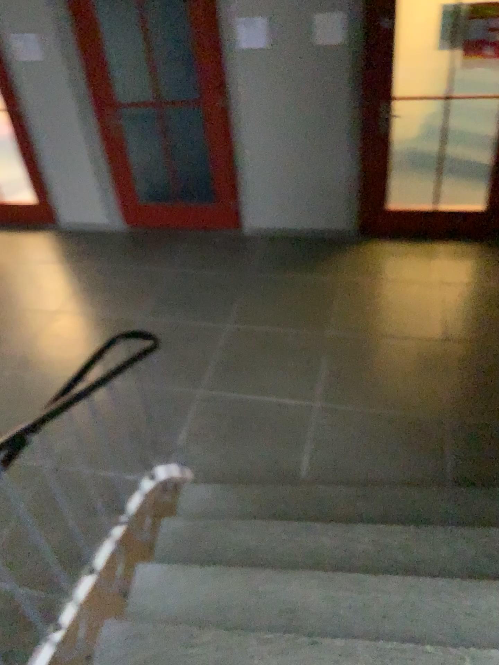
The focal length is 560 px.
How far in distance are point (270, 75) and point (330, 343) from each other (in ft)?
6.74

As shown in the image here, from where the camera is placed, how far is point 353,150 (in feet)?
14.5

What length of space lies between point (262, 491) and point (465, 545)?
0.93m

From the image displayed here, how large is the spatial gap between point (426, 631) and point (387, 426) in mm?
1439

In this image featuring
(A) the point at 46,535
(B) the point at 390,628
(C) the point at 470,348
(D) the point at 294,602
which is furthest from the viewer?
(C) the point at 470,348

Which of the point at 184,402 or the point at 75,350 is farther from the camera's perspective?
the point at 75,350

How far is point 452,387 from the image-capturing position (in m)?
3.32

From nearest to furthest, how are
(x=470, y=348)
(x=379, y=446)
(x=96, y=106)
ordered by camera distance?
(x=379, y=446)
(x=470, y=348)
(x=96, y=106)

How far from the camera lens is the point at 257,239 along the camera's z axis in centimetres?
493

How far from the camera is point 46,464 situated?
306 cm

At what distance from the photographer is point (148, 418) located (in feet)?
11.0

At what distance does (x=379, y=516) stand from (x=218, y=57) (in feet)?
11.4

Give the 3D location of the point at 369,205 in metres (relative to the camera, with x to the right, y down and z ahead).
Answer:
(1.00, -1.00, 4.65)

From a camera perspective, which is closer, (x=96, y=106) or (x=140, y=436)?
(x=140, y=436)

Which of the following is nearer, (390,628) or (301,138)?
(390,628)

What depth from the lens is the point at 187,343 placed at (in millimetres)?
3912

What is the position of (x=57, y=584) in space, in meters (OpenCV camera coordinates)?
(-0.87, 1.17, 2.54)

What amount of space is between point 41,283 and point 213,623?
3594 millimetres

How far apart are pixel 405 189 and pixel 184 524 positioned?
3366 millimetres

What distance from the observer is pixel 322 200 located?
470 cm

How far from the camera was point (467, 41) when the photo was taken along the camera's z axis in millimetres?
3846

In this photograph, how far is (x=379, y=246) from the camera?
15.3 ft

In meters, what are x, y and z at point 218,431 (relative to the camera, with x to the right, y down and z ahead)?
(-0.17, 0.61, 3.24)
